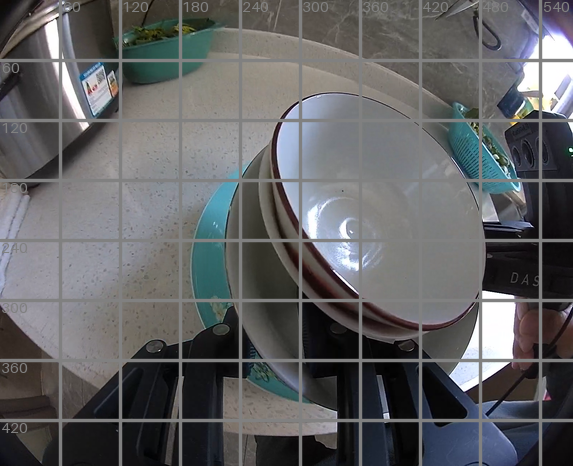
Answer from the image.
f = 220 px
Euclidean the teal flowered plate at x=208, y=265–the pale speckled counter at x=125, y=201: 13.8 centimeters
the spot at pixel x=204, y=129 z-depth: 25.1 centimeters
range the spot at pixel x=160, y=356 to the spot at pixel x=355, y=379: 6.7 centimeters
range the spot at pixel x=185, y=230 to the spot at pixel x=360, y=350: 17.8 centimeters
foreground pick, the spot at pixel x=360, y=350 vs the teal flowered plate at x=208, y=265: the spot at pixel x=360, y=350
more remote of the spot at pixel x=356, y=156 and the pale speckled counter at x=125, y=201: the pale speckled counter at x=125, y=201
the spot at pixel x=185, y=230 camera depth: 19.3 centimeters
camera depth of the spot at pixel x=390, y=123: 11.4 centimeters
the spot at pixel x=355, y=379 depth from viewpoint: 5.7 centimeters
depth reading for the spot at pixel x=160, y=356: 6.3 centimeters
